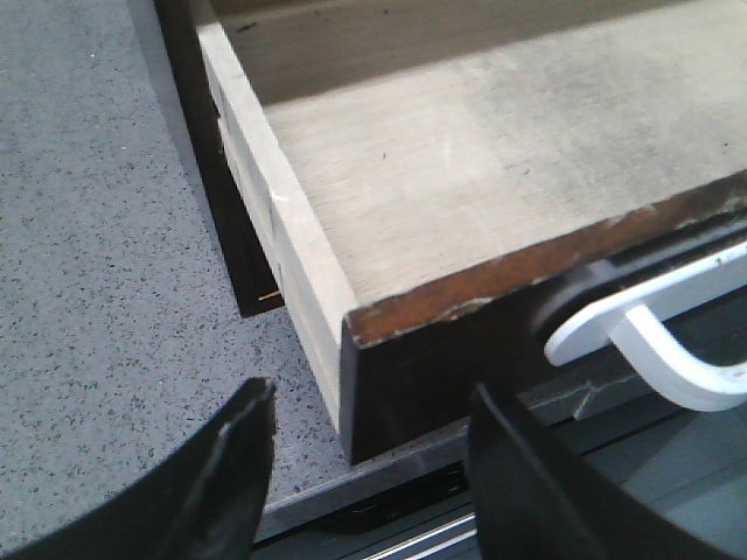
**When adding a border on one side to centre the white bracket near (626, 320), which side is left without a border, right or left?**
left

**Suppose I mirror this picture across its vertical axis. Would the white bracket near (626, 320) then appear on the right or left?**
left

